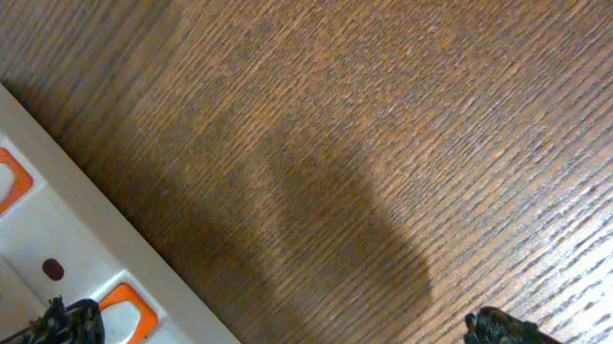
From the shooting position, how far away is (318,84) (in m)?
0.116

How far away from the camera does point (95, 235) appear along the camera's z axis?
0.108 metres

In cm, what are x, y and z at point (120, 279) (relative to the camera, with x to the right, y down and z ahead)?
(-5.3, 3.1, 10.7)

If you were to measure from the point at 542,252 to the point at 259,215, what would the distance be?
8.2cm

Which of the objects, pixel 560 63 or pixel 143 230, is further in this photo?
pixel 143 230

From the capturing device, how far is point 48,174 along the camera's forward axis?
4.34 inches

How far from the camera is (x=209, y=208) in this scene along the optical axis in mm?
124

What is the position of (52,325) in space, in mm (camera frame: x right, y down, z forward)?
(-52, 32, 76)

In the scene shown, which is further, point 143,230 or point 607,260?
point 143,230

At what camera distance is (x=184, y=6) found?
0.398 feet

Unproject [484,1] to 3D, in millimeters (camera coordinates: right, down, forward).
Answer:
(48, -46, 108)

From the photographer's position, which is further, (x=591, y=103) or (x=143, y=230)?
(x=143, y=230)

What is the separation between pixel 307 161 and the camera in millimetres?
118

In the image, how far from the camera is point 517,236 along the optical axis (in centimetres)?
11.0

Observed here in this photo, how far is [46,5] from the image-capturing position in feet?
0.424

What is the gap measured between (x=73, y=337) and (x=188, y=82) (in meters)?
0.078

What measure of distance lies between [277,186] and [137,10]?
74 mm

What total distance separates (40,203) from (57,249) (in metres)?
0.014

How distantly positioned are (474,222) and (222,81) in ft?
0.283

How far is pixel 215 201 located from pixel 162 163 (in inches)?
0.88

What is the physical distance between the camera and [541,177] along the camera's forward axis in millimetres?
108
